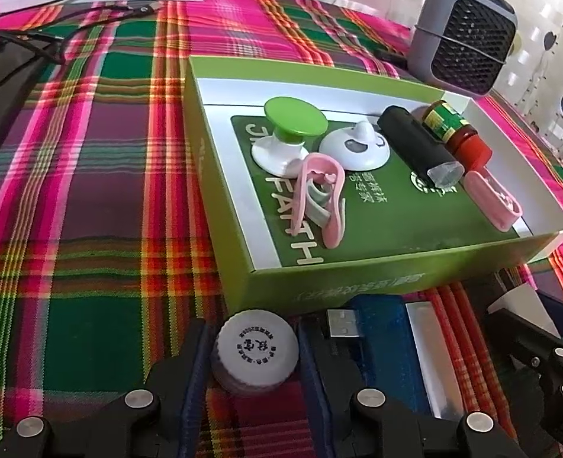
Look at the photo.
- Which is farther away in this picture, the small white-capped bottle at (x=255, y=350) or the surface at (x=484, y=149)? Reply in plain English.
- The surface at (x=484, y=149).
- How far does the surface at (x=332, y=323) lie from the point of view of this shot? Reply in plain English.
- 13.3 cm, roughly.
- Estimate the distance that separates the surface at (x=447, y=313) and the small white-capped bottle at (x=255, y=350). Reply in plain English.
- About 10.5 cm.
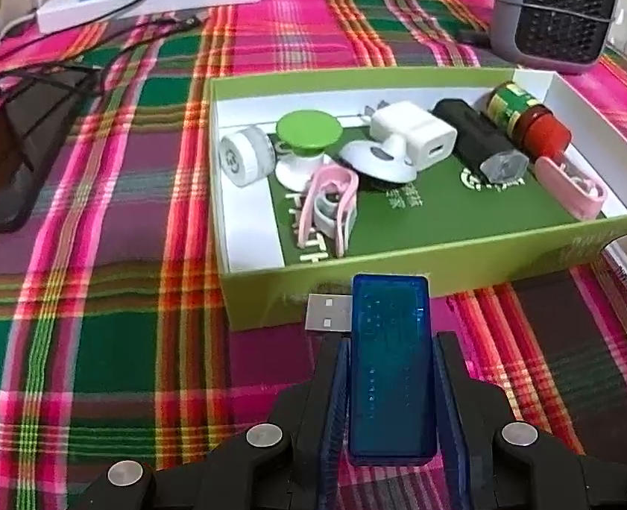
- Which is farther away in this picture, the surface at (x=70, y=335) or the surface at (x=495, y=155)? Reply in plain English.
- The surface at (x=495, y=155).
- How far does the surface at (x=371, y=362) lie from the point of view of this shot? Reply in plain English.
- 11.4 cm, roughly.
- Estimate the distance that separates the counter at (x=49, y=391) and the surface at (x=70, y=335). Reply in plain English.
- About 2.7 cm.
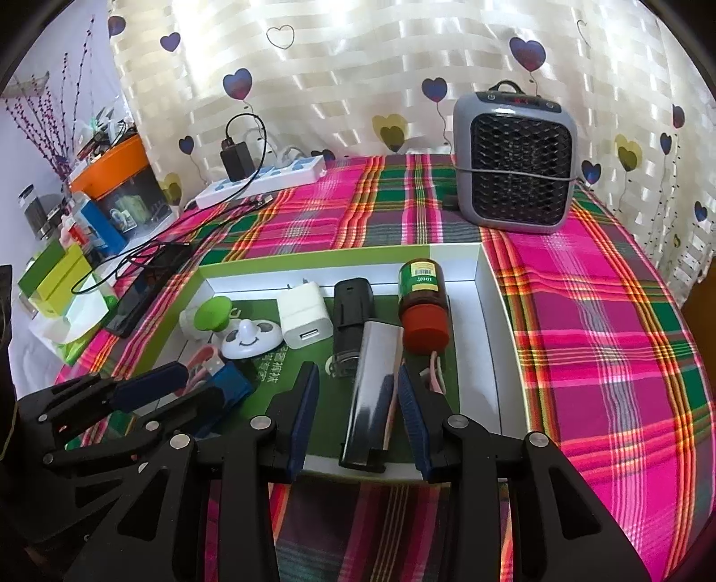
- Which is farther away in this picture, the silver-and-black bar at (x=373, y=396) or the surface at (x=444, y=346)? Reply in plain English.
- The surface at (x=444, y=346).
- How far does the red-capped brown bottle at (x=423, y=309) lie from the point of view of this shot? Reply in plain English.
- 14.9 cm, roughly.
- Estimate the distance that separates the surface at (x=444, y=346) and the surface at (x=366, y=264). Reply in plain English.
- About 8.3 cm.
